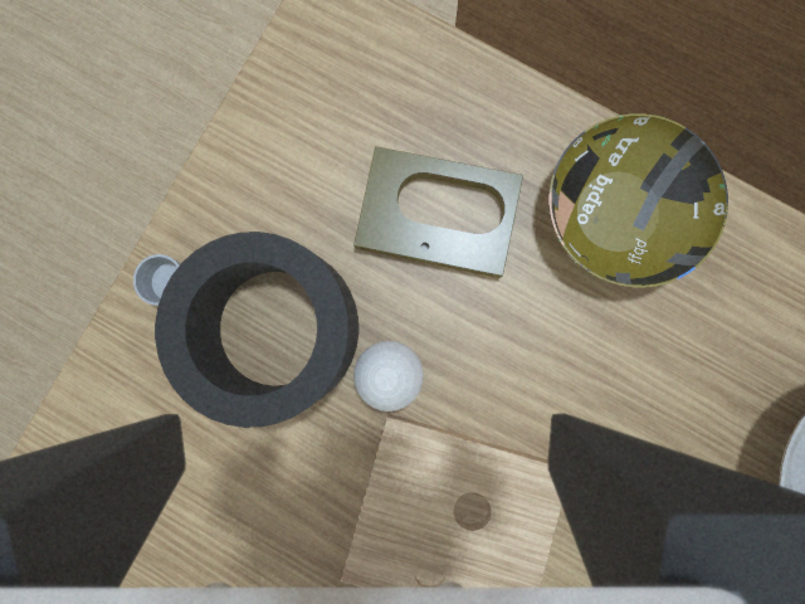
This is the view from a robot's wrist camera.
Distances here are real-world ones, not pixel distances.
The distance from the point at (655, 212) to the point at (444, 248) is 14 cm.
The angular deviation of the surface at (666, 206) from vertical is 55°.
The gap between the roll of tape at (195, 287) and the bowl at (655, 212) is 13 cm.
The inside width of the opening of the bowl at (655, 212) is 10 cm.
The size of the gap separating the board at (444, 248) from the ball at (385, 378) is 5 cm.
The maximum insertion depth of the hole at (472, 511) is 1 cm.
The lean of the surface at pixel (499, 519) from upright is 90°.
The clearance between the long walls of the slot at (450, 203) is 3 cm.
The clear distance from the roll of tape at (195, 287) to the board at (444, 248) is 2 cm.
